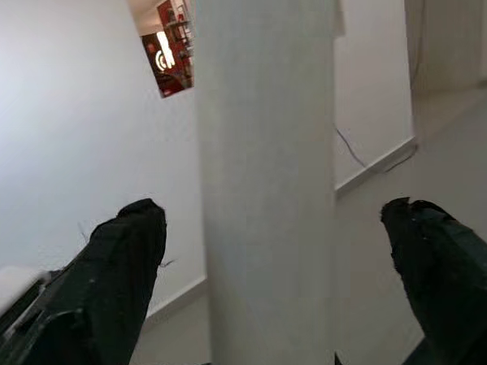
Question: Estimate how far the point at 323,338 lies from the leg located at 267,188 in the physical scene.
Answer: About 4.0 cm

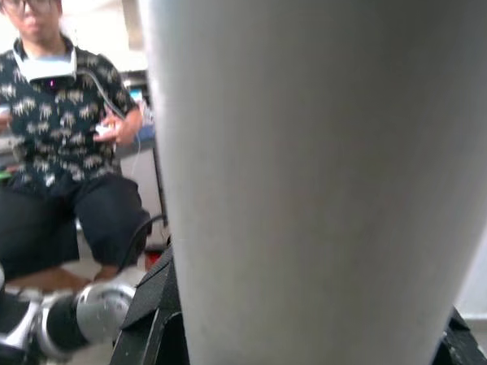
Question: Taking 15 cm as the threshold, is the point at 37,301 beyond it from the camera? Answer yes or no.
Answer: Yes

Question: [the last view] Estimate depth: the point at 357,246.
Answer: About 5.0 cm

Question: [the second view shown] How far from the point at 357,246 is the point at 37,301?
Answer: About 40.4 cm

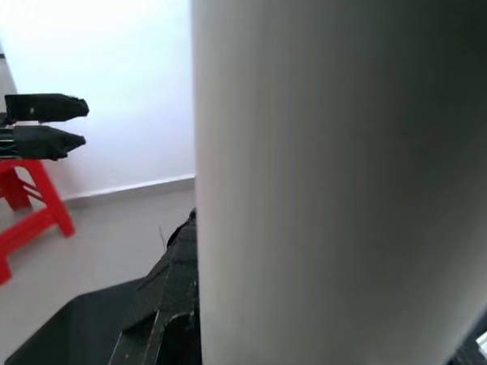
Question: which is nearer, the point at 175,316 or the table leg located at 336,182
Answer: The table leg located at 336,182

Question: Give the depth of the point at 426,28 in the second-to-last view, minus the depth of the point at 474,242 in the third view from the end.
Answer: -3.4 cm

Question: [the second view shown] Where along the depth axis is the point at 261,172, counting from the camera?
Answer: About 4.8 cm

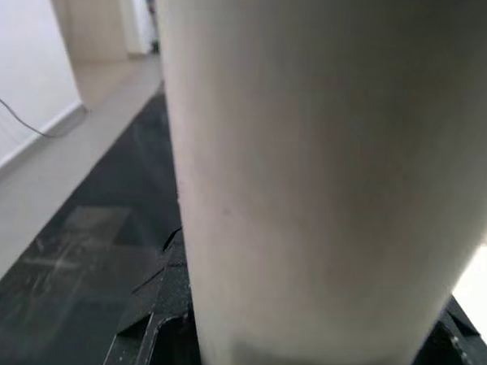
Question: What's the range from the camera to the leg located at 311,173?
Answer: About 4.2 cm

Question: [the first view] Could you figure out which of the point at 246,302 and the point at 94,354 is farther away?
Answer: The point at 246,302

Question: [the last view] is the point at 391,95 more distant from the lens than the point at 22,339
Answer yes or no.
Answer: No

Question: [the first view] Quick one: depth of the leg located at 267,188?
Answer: About 8.1 cm

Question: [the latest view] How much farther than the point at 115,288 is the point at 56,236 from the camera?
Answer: About 4.7 cm

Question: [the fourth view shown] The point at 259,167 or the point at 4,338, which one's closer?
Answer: The point at 259,167

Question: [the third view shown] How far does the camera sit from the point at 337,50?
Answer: About 4.2 cm

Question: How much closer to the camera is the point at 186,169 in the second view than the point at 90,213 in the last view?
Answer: 25.9 cm

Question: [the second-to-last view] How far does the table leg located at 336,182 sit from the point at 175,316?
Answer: About 4.1 cm

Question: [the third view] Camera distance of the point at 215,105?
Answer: About 4.8 cm

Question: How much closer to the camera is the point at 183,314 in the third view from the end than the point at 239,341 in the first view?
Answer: 2.2 cm

